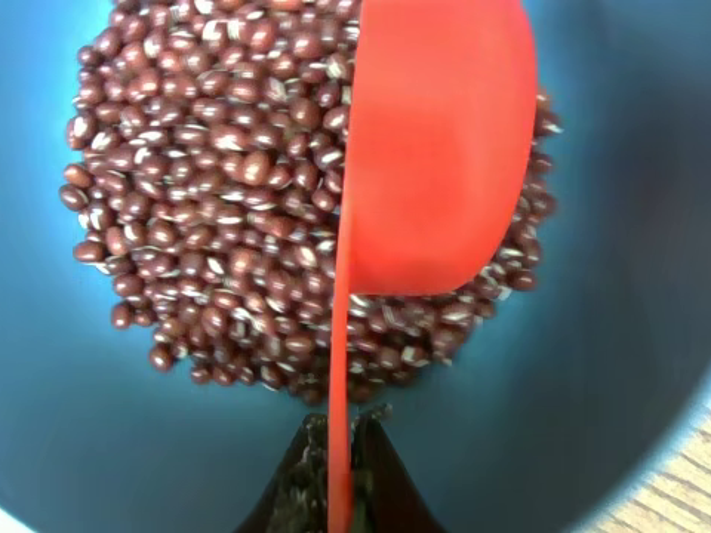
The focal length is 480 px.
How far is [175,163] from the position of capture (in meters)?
0.121

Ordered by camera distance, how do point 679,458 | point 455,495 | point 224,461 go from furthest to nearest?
point 679,458 → point 224,461 → point 455,495

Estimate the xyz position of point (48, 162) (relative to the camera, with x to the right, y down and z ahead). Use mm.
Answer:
(-80, -27, 124)

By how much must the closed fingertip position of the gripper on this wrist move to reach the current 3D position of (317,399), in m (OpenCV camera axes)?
(-0.010, 0.003, 0.042)

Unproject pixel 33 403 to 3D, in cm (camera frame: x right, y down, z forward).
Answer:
(-7.5, 3.2, 11.0)

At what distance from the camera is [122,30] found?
0.120 metres

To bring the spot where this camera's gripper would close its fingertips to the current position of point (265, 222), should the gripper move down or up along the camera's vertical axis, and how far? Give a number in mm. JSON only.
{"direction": "up", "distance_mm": 45}

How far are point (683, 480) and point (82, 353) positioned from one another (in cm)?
21.6

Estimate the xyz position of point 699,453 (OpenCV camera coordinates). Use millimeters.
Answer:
(131, 72, 183)

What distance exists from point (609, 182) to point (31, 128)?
0.139 m

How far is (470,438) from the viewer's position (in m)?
0.113

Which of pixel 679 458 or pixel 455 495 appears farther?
pixel 679 458

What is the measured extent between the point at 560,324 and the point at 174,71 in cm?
11.3

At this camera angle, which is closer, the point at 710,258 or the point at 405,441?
the point at 710,258

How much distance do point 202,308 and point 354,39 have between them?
0.263ft

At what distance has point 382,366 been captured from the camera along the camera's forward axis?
0.131m

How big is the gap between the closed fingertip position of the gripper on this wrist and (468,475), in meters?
0.029

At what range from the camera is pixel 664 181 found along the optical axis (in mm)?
89

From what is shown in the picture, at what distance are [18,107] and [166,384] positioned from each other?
3.15 inches

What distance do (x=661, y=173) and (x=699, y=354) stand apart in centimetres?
3.5

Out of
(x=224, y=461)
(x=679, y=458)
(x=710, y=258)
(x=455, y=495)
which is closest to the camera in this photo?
(x=710, y=258)

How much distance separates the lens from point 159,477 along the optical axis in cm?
11.5

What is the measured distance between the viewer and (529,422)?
0.104 metres

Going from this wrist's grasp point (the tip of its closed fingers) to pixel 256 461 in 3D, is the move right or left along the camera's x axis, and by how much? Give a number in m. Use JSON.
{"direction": "left", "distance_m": 0.025}

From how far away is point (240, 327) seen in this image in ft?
0.436

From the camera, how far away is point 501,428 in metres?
0.109
